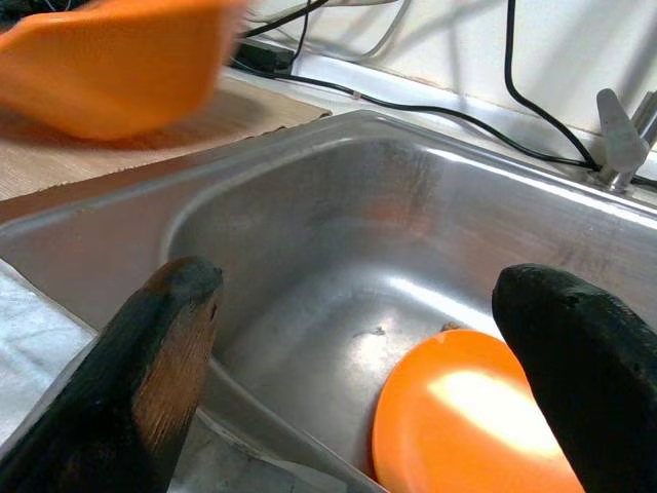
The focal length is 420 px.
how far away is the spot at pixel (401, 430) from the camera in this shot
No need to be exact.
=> Approximately 32 centimetres.
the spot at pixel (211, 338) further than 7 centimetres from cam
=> Yes.
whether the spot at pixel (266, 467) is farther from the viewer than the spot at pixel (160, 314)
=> Yes.
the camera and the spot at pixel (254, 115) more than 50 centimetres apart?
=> No.
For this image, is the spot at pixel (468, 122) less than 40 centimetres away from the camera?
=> No.
